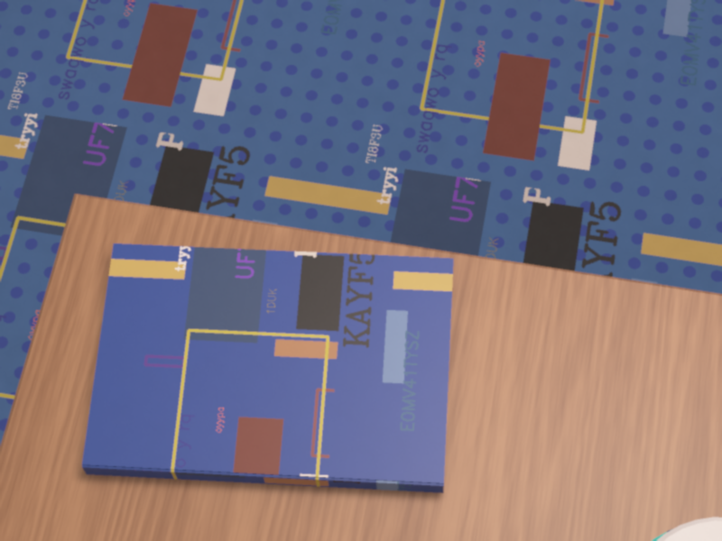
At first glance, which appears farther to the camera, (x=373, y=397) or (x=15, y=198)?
(x=15, y=198)

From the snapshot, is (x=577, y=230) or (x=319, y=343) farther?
(x=577, y=230)

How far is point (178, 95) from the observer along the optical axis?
5.255ft

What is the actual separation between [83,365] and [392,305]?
0.155 m

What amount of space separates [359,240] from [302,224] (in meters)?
0.734

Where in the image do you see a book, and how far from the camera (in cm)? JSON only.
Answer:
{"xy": [273, 368], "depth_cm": 76.4}

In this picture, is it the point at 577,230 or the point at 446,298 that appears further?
the point at 577,230

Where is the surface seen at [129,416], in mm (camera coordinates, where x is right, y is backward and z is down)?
(-110, -756, 69)

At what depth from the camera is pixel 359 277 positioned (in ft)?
2.568

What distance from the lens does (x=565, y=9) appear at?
1630 mm

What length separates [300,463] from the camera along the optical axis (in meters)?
0.743

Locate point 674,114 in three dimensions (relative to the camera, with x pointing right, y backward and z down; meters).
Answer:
(0.311, -1.574, -0.154)

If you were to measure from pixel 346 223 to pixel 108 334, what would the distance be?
0.773m

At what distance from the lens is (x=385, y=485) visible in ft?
2.437

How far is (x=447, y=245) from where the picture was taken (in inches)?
59.92

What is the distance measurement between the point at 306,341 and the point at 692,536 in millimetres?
236

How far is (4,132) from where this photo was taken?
1590 millimetres

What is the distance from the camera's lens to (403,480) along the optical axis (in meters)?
0.739
